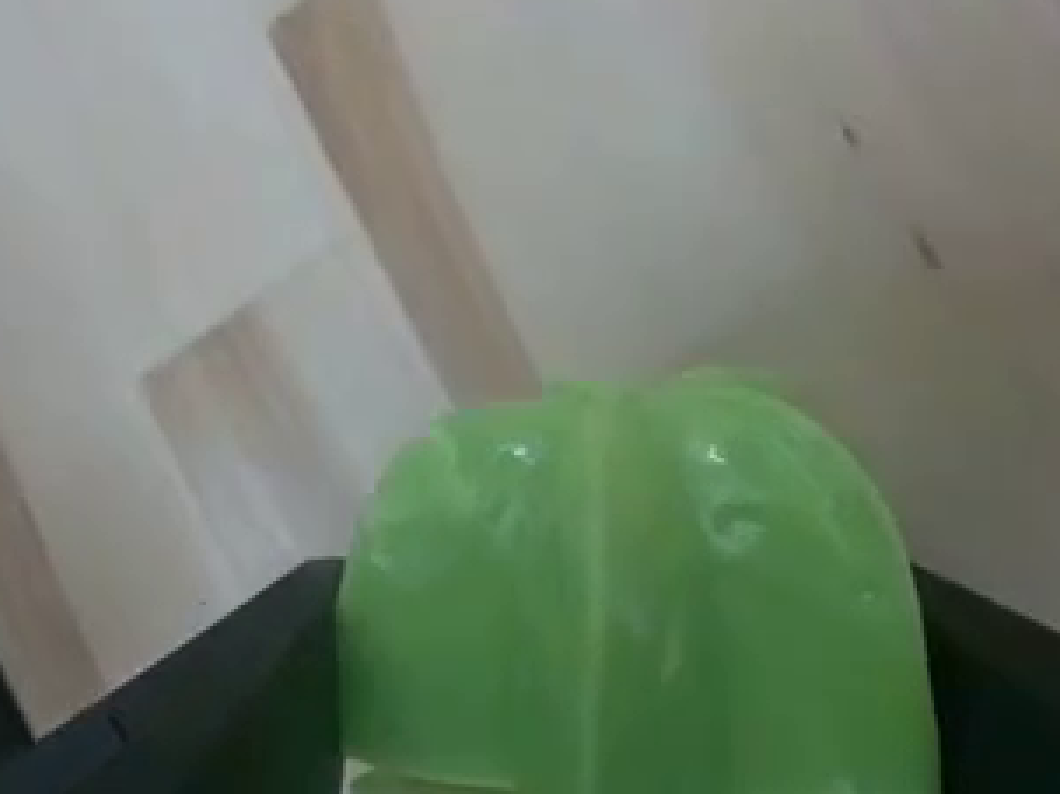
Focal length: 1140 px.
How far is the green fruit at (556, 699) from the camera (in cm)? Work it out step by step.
Physical size ≈ 4.4 cm
Edges: (344, 699), (932, 699)
Size in pixels = 932 - 344 = 588 px
Depth = focal length * physical size / size in pixels = 1140 * 4.4 / 588 = 8.5 cm
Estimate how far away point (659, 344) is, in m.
0.12
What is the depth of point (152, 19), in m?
0.14
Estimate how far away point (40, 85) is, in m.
0.15
